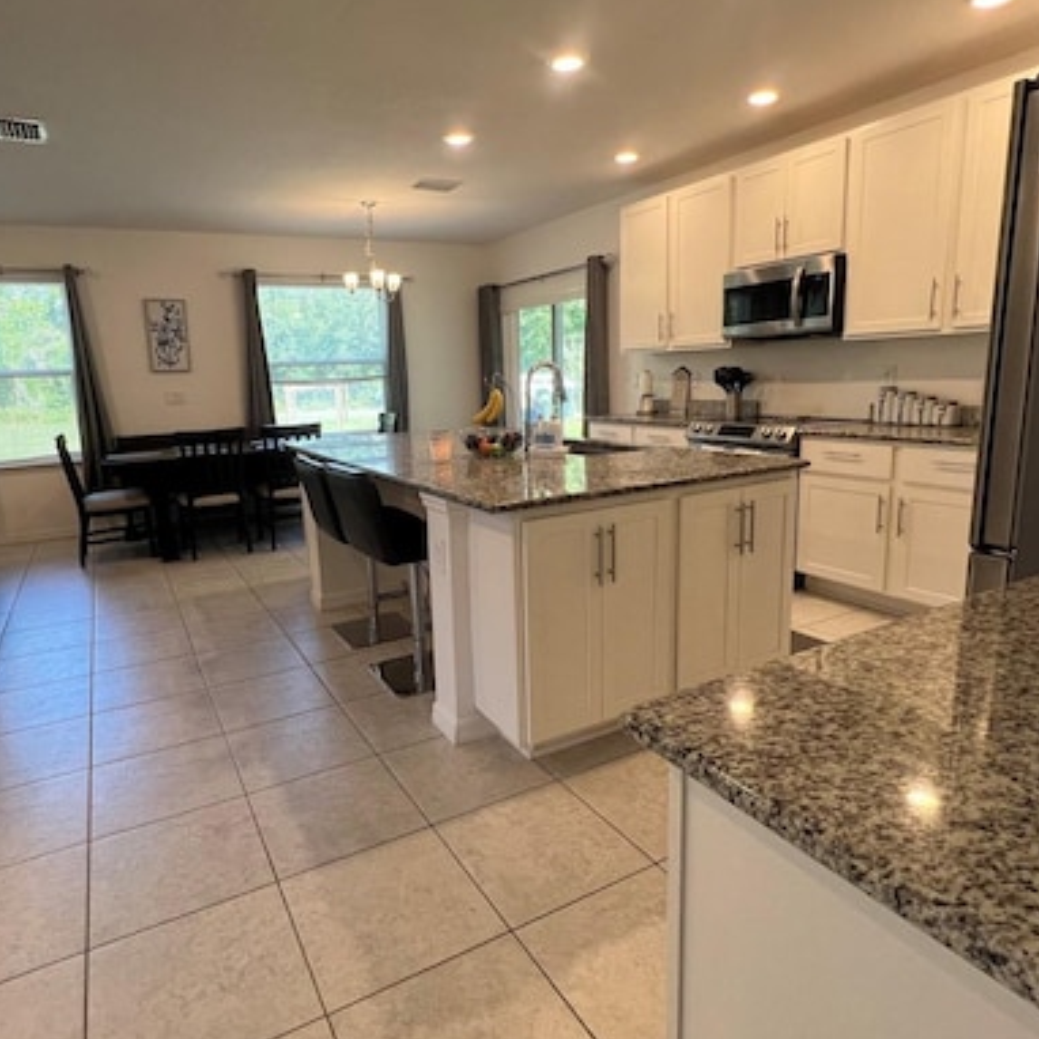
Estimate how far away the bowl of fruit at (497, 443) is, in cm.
296.8
